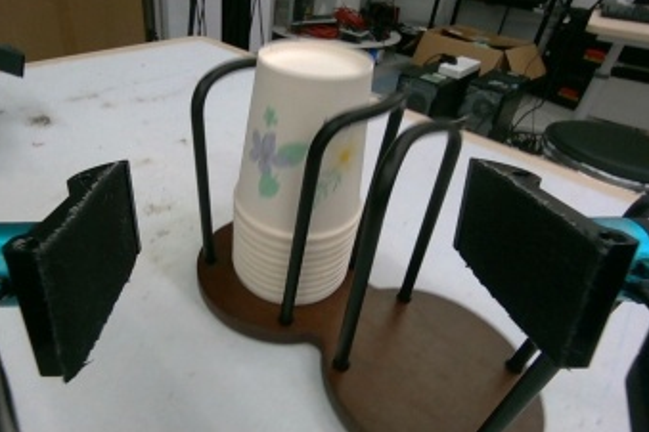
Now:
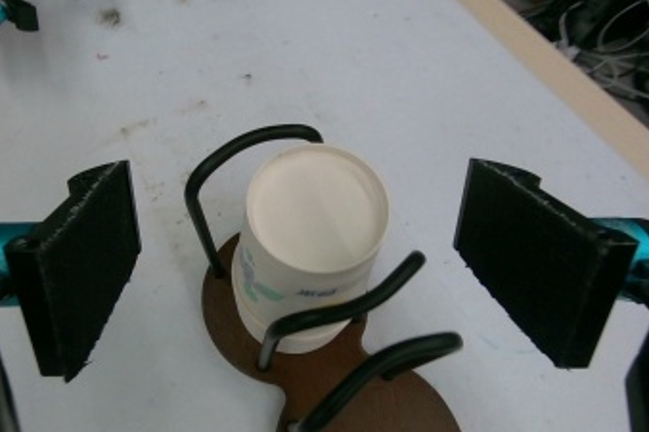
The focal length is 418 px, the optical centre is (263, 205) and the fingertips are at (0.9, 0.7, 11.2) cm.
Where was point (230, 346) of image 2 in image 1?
[246, 310]
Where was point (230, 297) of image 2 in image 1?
[232, 275]
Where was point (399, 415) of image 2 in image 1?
[431, 325]
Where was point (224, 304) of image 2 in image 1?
[226, 282]
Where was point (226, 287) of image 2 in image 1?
[224, 270]
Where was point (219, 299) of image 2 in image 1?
[219, 279]
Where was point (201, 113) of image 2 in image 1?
[149, 166]
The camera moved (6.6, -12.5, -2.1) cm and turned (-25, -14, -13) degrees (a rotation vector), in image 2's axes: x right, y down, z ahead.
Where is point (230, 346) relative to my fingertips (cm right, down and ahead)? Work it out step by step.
Same point in image 1: (246, 310)
Lens distortion: small
With the camera's turn undone = (246, 310) rotated by (25, 14, 13) degrees = (347, 131)
Disparity in y = 131 − 346 = -215 px
Pixels from centre = 131 − 205 = -74 px
Depth = (focal length × move down − pixels from centre × move ahead) / disparity = (418 × (-12.5) − (-74) × (-2.1)) / (-215) = (-5225 − 155.4) / (-215) = -5380.4 / (-215) = 25.0 cm
Right of the camera = (x − centre x) × depth / focal length = (230 − 263) × 25.0 / 418 = -2.0 cm
Down from the camera = (y − centre y) × depth / focal length = (346 − 205) × 25.0 / 418 = 8.4 cm
Offset = (right, down, depth) − fingertips = (-2.0, 8.4, 25.0) − (0.9, 0.7, 11.2) = (-2.9, 7.7, 13.8) cm
If I closed now, would that point be between the fingertips? no
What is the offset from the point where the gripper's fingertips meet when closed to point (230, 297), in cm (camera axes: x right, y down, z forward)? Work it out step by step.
Same point in image 1: (232, 275)
Lens distortion: small
With the camera's turn undone = (232, 275) rotated by (25, 14, 13) degrees = (342, 93)
Disparity in y = 93 − 297 = -204 px
Pixels from centre = 93 − 205 = -112 px
Depth = (focal length × move down − pixels from centre × move ahead) / disparity = (418 × (-12.5) − (-112) × (-2.1)) / (-204) = (-5225 − 235.2) / (-204) = -5460.2 / (-204) = 26.8 cm
Right of the camera = (x − centre x) × depth / focal length = (230 − 263) × 26.8 / 418 = -2.1 cm
Down from the camera = (y − centre y) × depth / focal length = (297 − 205) × 26.8 / 418 = 5.9 cm
Offset = (right, down, depth) − fingertips = (-2.1, 5.9, 26.8) − (0.9, 0.7, 11.2) = (-3.0, 5.2, 15.6) cm
If I closed now, would that point be between the fingertips? no
